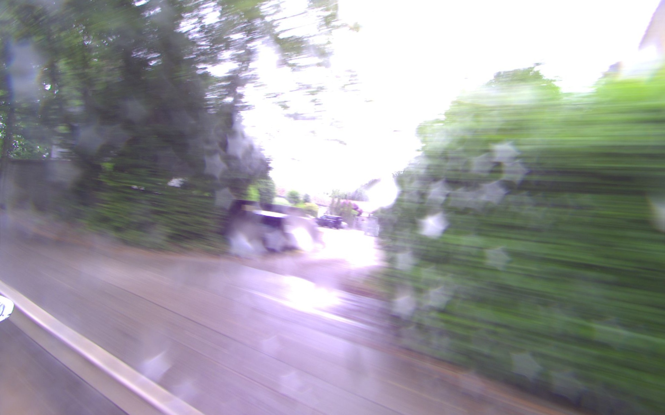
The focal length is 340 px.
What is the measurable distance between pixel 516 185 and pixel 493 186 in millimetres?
198

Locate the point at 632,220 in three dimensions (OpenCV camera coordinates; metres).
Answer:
(2.22, 0.03, 2.54)

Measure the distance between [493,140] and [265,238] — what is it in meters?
10.6

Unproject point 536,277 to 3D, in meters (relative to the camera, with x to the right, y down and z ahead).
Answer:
(1.72, 0.50, 2.91)

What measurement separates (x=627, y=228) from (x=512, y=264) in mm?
864

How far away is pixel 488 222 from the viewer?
3358 mm

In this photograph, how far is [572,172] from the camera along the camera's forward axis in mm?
2850

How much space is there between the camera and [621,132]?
2718 mm

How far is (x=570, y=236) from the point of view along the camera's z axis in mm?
2834

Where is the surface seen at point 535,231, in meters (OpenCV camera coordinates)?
(1.81, 0.13, 3.07)

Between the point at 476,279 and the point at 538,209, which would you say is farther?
the point at 476,279

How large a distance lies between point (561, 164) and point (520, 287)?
3.52 ft

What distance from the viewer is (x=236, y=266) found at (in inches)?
347

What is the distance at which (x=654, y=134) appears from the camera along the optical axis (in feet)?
8.47

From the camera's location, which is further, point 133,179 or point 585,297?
point 133,179

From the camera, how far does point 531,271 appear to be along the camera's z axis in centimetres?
296

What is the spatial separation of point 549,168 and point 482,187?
67 cm

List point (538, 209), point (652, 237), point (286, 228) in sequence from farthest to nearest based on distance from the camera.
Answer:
point (286, 228) > point (538, 209) > point (652, 237)

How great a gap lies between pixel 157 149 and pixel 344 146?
6123mm

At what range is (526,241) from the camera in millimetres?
3029

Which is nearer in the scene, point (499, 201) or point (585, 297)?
point (585, 297)

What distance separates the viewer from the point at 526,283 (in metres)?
2.97

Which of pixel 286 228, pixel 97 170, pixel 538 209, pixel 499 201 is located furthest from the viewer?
pixel 286 228
